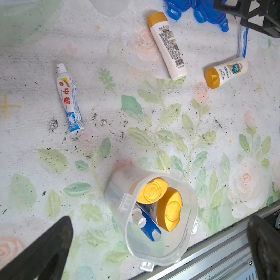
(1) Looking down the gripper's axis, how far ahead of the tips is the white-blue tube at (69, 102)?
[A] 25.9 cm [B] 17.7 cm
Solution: B
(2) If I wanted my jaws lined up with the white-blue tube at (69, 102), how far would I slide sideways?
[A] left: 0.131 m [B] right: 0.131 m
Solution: A
